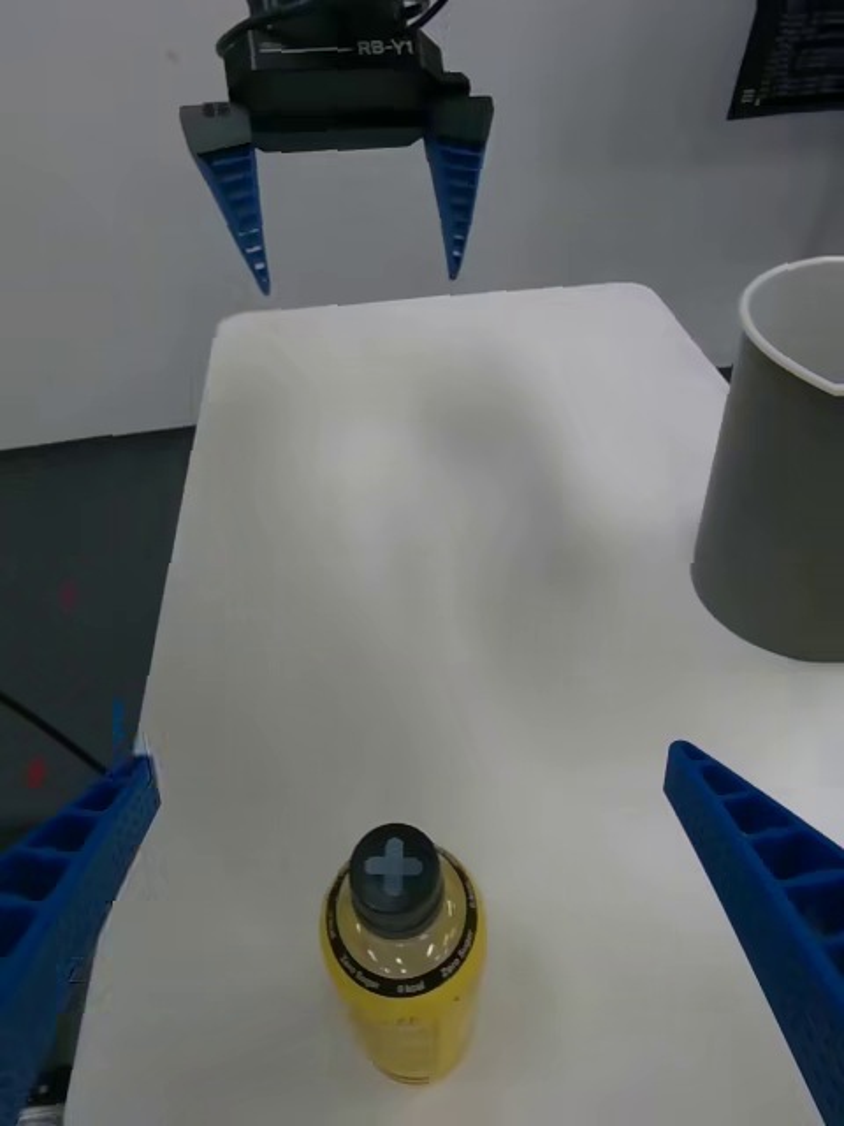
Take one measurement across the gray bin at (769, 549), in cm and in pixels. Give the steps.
True size ≈ 26.9 cm
Opposite edges: (768, 273), (768, 648)
Apparent size = 648 - 273 = 375 px
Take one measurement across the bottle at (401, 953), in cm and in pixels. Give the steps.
True size ≈ 5.7 cm
Opposite edges: (324, 953), (484, 953)
Apparent size = 484 - 324 = 160 px
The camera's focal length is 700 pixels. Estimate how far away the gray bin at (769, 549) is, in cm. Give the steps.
Distance from the camera = focal length × true size / apparent size = 700 × 26.9 / 375 = 50.2 cm
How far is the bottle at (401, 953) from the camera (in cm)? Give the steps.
Distance from the camera = focal length × true size / apparent size = 700 × 5.7 / 160 = 24.9 cm
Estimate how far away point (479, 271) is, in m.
1.842
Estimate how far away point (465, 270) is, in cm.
183.1
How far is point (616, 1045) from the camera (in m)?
0.355
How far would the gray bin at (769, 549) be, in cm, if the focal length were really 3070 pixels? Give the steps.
Distance from the camera = focal length × true size / apparent size = 3070 × 26.9 / 375 = 220.2 cm
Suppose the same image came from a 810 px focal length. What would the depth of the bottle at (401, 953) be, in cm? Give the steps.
Distance from the camera = focal length × true size / apparent size = 810 × 5.7 / 160 = 28.9 cm
